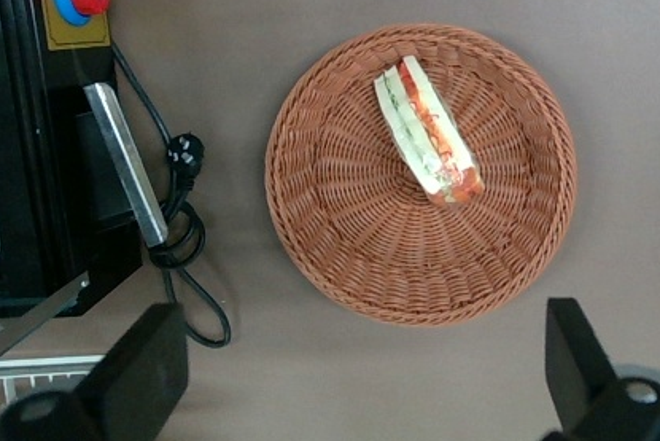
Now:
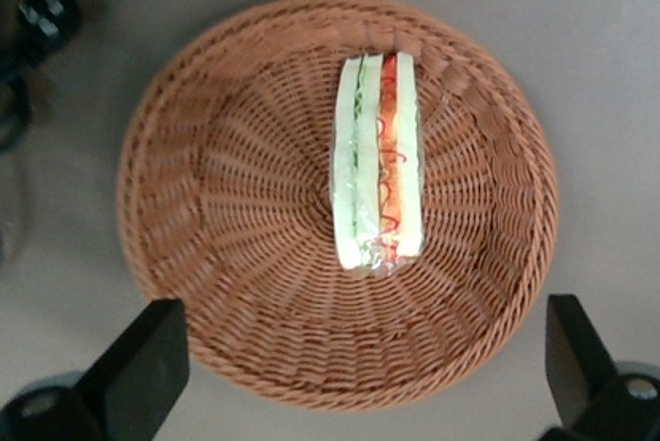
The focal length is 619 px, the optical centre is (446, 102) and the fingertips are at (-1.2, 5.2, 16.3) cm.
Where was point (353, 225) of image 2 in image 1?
[425, 167]
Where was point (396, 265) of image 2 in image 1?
[478, 196]
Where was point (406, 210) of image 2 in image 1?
[452, 143]
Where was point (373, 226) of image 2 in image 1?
[436, 160]
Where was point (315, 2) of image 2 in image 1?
[335, 53]
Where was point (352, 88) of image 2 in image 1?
[386, 94]
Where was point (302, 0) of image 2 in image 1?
[327, 56]
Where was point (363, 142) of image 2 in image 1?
[408, 120]
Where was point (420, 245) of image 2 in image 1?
[485, 175]
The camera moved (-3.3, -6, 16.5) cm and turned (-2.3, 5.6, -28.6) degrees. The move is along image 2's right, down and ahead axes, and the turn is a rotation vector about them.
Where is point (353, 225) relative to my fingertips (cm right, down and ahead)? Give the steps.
Match in image 1: (425, 167)
Lens distortion: small
Corrected for the turn = (425, 167) rotated by (2.3, -5.6, 28.6) degrees = (344, 111)
Parallax in y = 111 − 225 = -114 px
Pixels from centre = 111 − 102 = 9 px
Depth = (focal length × move down − pixels from centre × move ahead) ÷ parallax = (619 × (-6) − 9 × 16.5) ÷ (-114) = (-3714 − 148.5) ÷ (-114) = -3862.5 ÷ (-114) = 33.9 cm
Right of the camera = (x − centre x) × depth ÷ focal length = (353 − 446) × 33.9 ÷ 619 = -5.1 cm
Down from the camera = (y − centre y) × depth ÷ focal length = (225 − 102) × 33.9 ÷ 619 = 6.7 cm
From the fingertips = (right, down, depth) − fingertips = (-5.1, 6.7, 33.9) − (-1.2, 5.2, 16.3) = (-3.9, 1.5, 17.6) cm
Between the fingers? no
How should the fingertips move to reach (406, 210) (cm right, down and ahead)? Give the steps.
Match in image 1: (452, 143)
Lens distortion: small
Corrected for the turn = (452, 143) rotated by (2.3, -5.6, 28.6) degrees = (379, 102)
Parallax in y = 102 − 210 = -108 px
Pixels from centre = 102 − 102 = 0 px
Depth = (focal length × move down − pixels from centre × move ahead) ÷ parallax = (619 × (-6) − 0 × 16.5) ÷ (-108) = (-3714 − 0) ÷ (-108) = -3714 ÷ (-108) = 34.4 cm
Right of the camera = (x − centre x) × depth ÷ focal length = (406 − 446) × 34.4 ÷ 619 = -2.2 cm
Down from the camera = (y − centre y) × depth ÷ focal length = (210 − 102) × 34.4 ÷ 619 = 6.0 cm
From the fingertips = (right, down, depth) − fingertips = (-2.2, 6.0, 34.4) − (-1.2, 5.2, 16.3) = (-1.0, 0.8, 18.1) cm
Between the fingers? no
